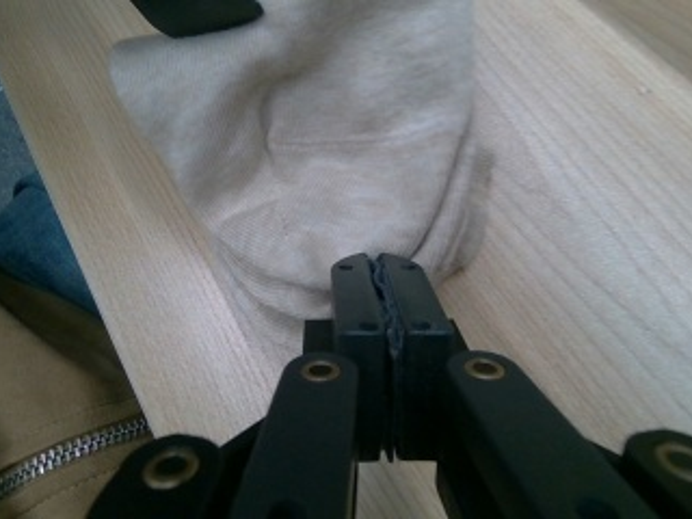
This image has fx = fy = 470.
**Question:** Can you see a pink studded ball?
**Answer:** no

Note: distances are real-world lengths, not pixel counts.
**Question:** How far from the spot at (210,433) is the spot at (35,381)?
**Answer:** about 0.087 m

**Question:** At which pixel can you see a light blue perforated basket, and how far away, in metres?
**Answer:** There isn't a light blue perforated basket in this view.

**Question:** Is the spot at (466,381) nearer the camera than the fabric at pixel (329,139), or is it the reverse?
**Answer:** the spot at (466,381)

